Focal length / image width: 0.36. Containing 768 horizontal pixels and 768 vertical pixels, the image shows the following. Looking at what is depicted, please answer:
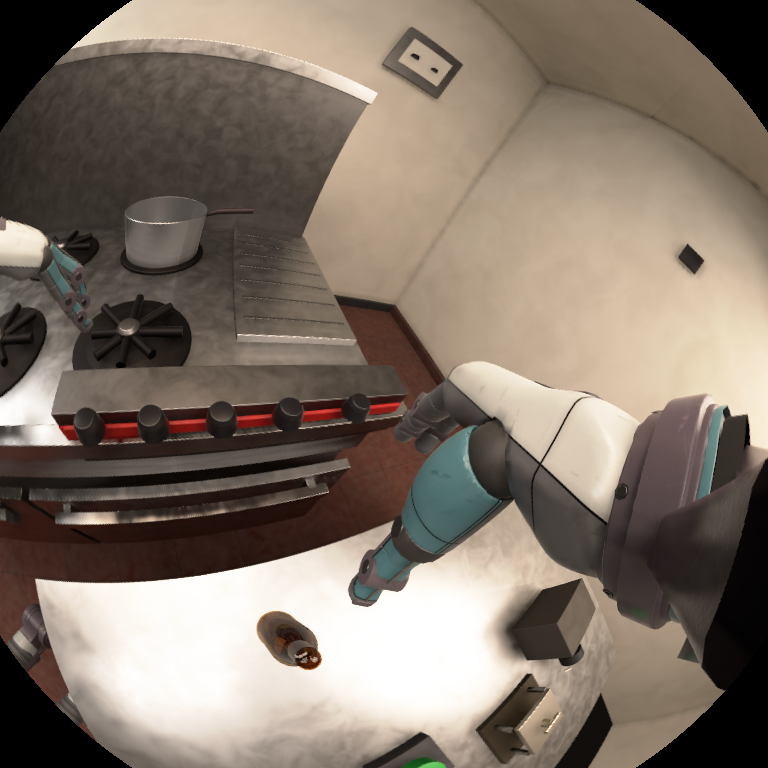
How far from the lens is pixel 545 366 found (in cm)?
171.1

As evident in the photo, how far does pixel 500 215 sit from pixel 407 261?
3.352 feet

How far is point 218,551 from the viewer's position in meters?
0.885

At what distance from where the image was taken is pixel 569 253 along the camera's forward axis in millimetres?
1470

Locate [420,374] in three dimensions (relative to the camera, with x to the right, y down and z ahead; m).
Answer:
(0.326, -0.085, 2.460)

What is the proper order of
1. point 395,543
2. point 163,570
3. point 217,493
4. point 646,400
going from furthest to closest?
point 646,400 > point 163,570 > point 217,493 > point 395,543

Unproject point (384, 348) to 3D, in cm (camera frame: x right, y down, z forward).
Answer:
(0.4, -31.6, 245.4)

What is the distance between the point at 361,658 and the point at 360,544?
21.9 centimetres

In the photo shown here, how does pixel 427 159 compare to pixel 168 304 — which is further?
pixel 427 159

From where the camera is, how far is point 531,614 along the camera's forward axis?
1.413ft

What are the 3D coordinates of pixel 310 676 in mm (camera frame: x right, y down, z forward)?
(-112, 446, 240)

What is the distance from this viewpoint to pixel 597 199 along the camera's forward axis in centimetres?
120.3

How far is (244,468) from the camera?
0.686 metres

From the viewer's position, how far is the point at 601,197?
1.174 meters

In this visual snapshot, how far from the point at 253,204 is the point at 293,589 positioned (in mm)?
1218

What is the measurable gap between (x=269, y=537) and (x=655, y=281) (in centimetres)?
254.2

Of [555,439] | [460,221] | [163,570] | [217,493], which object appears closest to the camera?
[555,439]

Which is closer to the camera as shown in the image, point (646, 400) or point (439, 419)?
point (439, 419)

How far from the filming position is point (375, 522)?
1.354 metres

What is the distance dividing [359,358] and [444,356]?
1.806 metres

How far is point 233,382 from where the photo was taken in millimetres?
380

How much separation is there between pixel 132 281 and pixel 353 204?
1795 millimetres

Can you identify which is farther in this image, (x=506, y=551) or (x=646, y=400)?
(x=646, y=400)
